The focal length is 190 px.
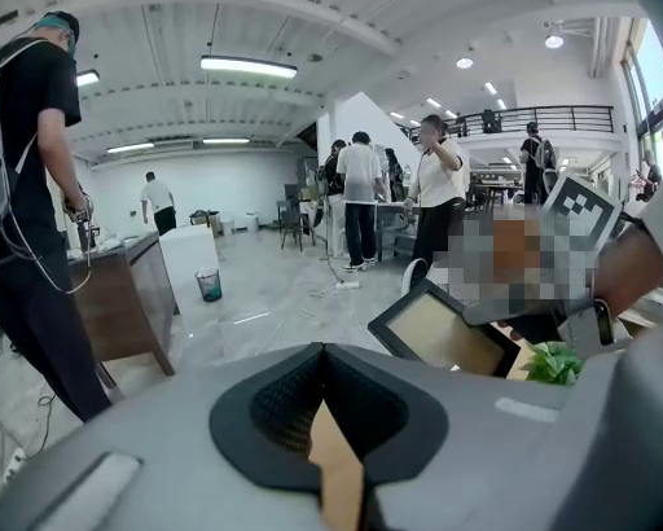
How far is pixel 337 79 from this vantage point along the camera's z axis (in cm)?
233.6

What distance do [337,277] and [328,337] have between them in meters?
0.952

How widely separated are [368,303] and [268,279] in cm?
114.6

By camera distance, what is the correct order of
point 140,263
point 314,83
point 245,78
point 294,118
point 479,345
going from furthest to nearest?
point 294,118 → point 314,83 → point 245,78 → point 140,263 → point 479,345

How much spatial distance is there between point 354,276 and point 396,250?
74.4 cm

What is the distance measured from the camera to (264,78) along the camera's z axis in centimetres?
209.1

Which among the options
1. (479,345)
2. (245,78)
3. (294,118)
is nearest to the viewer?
(479,345)

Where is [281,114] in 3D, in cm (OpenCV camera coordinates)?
(-106.2, -330.2, 347.2)

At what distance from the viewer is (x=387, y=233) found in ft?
8.584

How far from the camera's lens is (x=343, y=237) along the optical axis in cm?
271.4

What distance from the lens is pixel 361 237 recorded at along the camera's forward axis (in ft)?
7.751

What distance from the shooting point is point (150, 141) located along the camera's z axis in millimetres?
2921

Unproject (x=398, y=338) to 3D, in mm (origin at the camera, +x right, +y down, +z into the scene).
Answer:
(76, 83, 211)

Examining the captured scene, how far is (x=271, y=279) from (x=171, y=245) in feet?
4.210

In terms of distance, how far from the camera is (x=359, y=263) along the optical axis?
7.607 ft

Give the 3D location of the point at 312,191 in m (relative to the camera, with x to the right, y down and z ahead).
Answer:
(-0.405, -1.641, 4.074)

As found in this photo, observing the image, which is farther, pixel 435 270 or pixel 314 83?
pixel 314 83

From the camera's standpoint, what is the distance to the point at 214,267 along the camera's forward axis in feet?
7.386

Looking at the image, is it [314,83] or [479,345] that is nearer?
[479,345]

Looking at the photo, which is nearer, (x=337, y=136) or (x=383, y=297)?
(x=383, y=297)

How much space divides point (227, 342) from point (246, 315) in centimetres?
32.4

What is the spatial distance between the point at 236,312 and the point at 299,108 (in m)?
4.079

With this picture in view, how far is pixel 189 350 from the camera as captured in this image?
1054 mm
